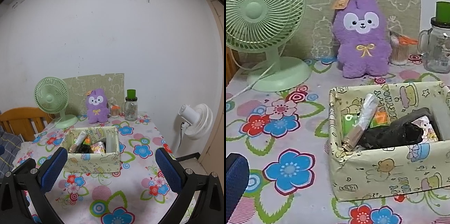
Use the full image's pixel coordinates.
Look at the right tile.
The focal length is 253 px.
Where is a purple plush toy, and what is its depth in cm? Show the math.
Location: (360, 39)
Endpoints: (337, 41), (387, 32)
Apparent span = sqrt((387 - 337)**2 + (41 - 32)**2) = 51 px
Physical span ~ 13.2 cm
Distance from the camera = focal length * physical span / apparent span = 253 * 13.2 / 51 = 65.5 cm
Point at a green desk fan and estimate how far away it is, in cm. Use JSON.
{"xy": [256, 21], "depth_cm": 46.2}
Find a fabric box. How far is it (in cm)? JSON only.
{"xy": [404, 145], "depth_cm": 28.4}
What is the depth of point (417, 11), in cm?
70.8
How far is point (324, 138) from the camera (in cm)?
44.1
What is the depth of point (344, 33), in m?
0.63
